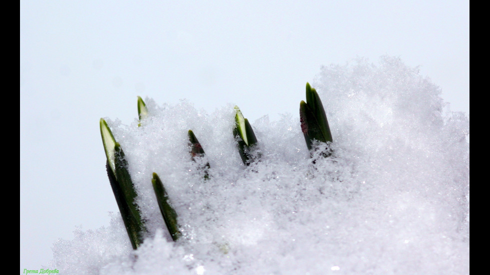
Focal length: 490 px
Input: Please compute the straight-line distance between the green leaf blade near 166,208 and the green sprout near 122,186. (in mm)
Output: Approximately 20 mm.
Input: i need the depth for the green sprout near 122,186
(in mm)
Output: Approximately 172 mm.
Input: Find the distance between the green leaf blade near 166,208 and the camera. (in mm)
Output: 163 mm or so.
